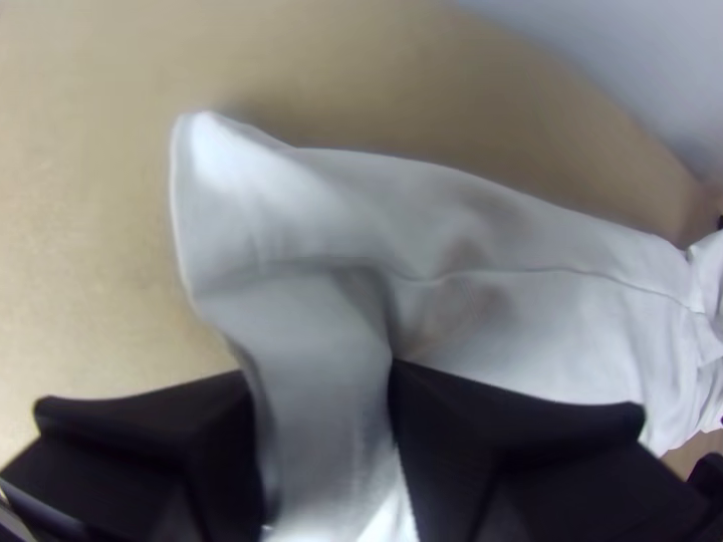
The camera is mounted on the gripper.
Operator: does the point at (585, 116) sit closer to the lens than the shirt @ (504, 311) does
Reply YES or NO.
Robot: NO
